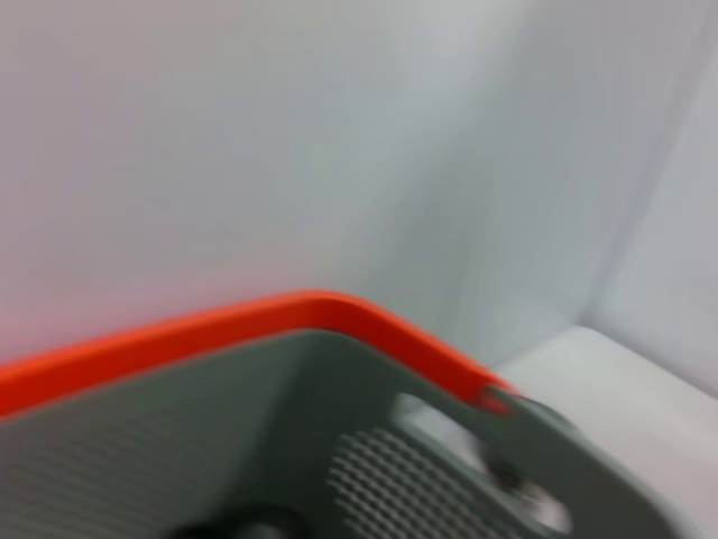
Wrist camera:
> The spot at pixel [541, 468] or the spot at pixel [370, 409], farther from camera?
the spot at pixel [370, 409]
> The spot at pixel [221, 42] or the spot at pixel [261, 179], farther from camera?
the spot at pixel [261, 179]
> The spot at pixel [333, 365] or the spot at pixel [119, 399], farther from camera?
the spot at pixel [333, 365]
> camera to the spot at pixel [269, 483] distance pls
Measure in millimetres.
about 469mm
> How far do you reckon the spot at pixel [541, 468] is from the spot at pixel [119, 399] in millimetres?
about 223mm
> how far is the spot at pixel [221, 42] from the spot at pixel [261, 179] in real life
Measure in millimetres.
about 79mm
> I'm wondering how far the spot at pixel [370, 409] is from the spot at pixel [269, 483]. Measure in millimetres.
about 95mm
